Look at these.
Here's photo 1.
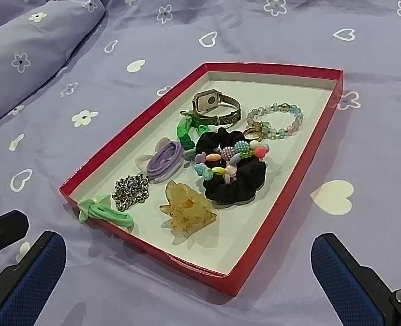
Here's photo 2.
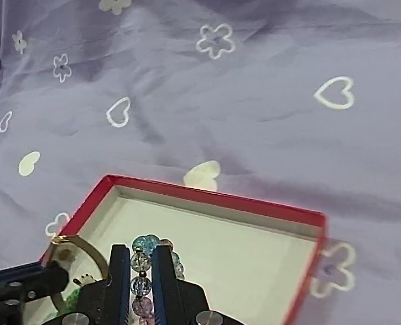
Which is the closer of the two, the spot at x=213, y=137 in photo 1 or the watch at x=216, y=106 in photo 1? the spot at x=213, y=137 in photo 1
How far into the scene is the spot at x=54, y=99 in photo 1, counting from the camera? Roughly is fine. 21 inches
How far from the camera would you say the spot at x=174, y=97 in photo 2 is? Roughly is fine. 14 inches
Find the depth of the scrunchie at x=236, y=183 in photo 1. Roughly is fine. 10 inches
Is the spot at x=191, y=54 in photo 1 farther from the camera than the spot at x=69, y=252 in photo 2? yes
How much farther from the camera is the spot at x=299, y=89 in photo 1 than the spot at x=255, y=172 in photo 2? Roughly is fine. 3 inches
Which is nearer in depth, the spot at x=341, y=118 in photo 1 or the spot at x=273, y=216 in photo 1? the spot at x=273, y=216 in photo 1
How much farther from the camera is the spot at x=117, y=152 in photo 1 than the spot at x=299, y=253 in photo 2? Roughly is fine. 5 inches
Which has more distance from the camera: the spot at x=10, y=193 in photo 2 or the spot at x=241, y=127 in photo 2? the spot at x=10, y=193 in photo 2
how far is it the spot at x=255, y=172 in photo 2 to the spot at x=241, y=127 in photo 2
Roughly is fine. 2 inches
